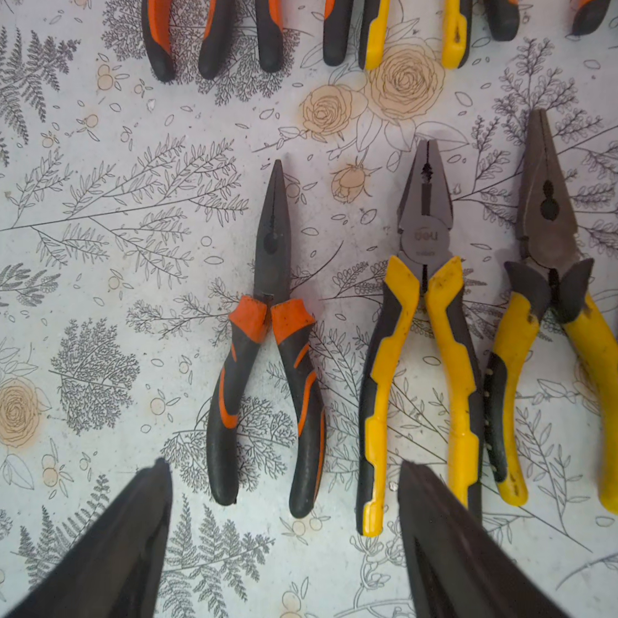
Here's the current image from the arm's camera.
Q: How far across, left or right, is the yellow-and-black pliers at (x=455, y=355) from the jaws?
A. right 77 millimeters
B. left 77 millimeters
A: A
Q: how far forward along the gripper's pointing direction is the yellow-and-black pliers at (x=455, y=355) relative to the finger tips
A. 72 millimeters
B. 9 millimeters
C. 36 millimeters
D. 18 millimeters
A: A
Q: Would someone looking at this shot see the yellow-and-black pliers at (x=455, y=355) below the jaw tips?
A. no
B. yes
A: A
